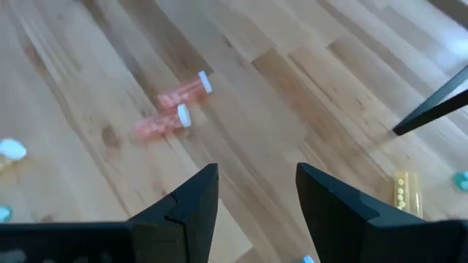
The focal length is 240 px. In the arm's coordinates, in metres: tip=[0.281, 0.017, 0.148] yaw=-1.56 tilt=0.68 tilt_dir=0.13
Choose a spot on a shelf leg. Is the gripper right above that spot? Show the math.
Shelf leg: pixel (432, 109)
Spot straight below the gripper: (262, 192)
Offset right in the picture ≈ 0.161 m
Offset up in the picture ≈ 0.070 m
Picture right, in the arm's axes = (cos(yaw), sin(yaw)) = (cos(-1.56), sin(-1.56)) = (0.011, -1.000)
Picture up, in the arm's axes = (-sin(yaw), cos(yaw)) = (1.000, 0.011)
Move = offset right × picture right + offset up × picture up = 0.161 × (0.011, -1.000) + 0.070 × (1.000, 0.011) = (0.072, -0.160) m
New position = tip + move = (0.281, 0.017) + (0.072, -0.160) = (0.353, -0.143) m
Length of the move = √(0.072² + (-0.160)²) = 0.175 m
Lined up (within 0.02 m)? 0.175 ≥ 0.02, so no
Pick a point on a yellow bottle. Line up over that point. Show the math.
Yellow bottle: pixel (406, 191)
Spot straight below the gripper: (262, 192)
Offset right in the picture ≈ 0.156 m
Offset up in the picture ≈ 0.000 m
Picture right, in the arm's axes = (cos(yaw), sin(yaw)) = (cos(-1.56), sin(-1.56)) = (0.011, -1.000)
Picture up, in the arm's axes = (-sin(yaw), cos(yaw)) = (1.000, 0.011)
Move = offset right × picture right + offset up × picture up = 0.156 × (0.011, -1.000) + 0.000 × (1.000, 0.011) = (0.002, -0.156) m
New position = tip + move = (0.281, 0.017) + (0.002, -0.156) = (0.283, -0.139) m
Length of the move = √(0.002² + (-0.156)²) = 0.156 m
Already lined up (within 0.02 m)? 0.156 ≥ 0.02, so no
